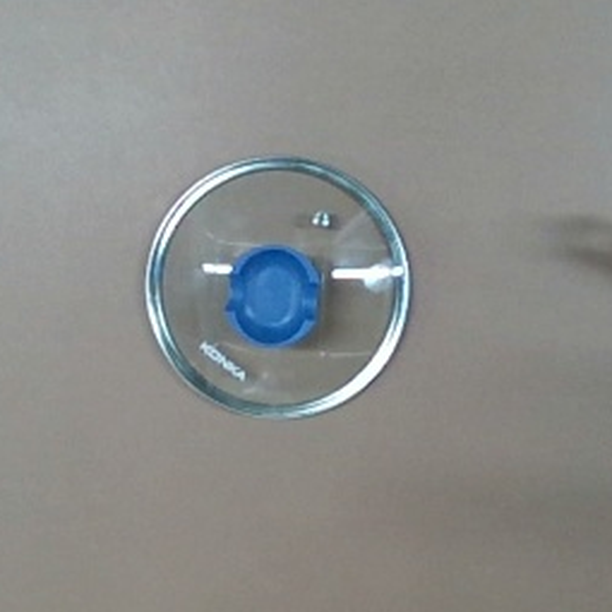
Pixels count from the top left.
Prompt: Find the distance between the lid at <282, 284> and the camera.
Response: 56.2 centimetres

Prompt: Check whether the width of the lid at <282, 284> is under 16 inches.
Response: yes

